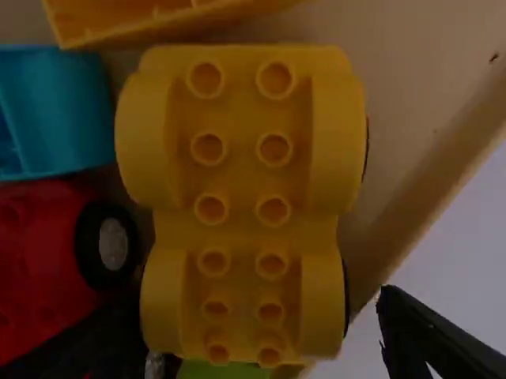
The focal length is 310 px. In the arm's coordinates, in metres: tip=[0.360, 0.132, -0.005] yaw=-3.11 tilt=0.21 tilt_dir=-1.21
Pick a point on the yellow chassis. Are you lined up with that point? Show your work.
Yellow chassis: pixel (244, 230)
Going straight down, the gripper lands at: (261, 304)
Gap right in the picture ≈ -0.004 m
Gap up in the picture ≈ 0.027 m
Picture right, in the arm's axes = (cos(yaw), sin(yaw)) = (cos(-3.11), sin(-3.11)) = (-1.000, -0.032)
Picture up, in the arm's axes = (-sin(yaw), cos(yaw)) = (0.032, -1.000)
Move = gap right × picture right + gap up × picture up = -0.004 × (-1.000, -0.032) + 0.027 × (0.032, -1.000) = (0.005, -0.027) m
New position = tip + move = (0.360, 0.132) + (0.005, -0.027) = (0.365, 0.105) m
Distance to move = √(0.005² + (-0.027)²) = 0.027 m
Lined up (within 0.02 m)? 0.027 ≥ 0.02, so no
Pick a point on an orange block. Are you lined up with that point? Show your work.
Orange block: pixel (158, 16)
Going straight down, the gripper lands at: (261, 304)
Gap right in the picture ≈ -0.024 m
Gap up in the picture ≈ 0.079 m
Picture right, in the arm's axes = (cos(yaw), sin(yaw)) = (cos(-3.11), sin(-3.11)) = (-1.000, -0.032)
Picture up, in the arm's axes = (-sin(yaw), cos(yaw)) = (0.032, -1.000)
Move = gap right × picture right + gap up × picture up = -0.024 × (-1.000, -0.032) + 0.079 × (0.032, -1.000) = (0.027, -0.078) m
New position = tip + move = (0.360, 0.132) + (0.027, -0.078) = (0.387, 0.054) m
Distance to move = √(0.027² + (-0.078)²) = 0.083 m
Lined up (within 0.02 m)? 0.083 ≥ 0.02, so no
